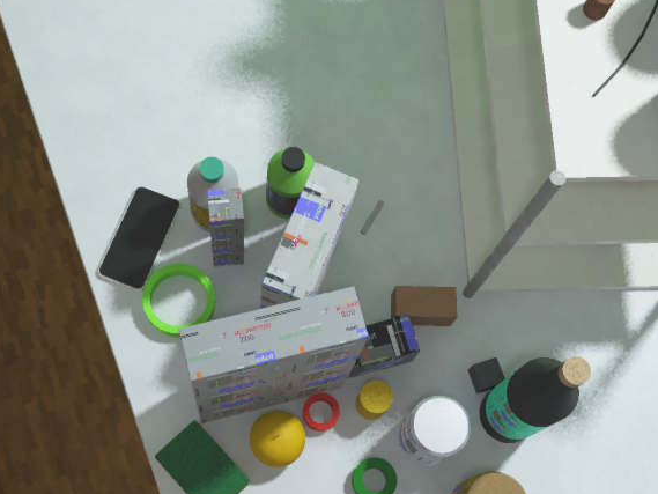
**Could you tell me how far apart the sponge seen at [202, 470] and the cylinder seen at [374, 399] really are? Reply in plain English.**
The Euclidean distance from the sponge seen at [202, 470] to the cylinder seen at [374, 399] measures 0.23 metres.

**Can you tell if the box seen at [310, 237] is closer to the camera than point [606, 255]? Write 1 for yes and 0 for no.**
1

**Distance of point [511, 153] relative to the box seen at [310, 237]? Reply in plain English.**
As the crow flies, the box seen at [310, 237] to point [511, 153] is 0.26 metres.

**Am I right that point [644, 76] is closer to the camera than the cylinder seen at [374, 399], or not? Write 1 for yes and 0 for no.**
1

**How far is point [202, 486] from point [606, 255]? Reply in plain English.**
The Euclidean distance from point [202, 486] to point [606, 255] measures 0.63 metres.

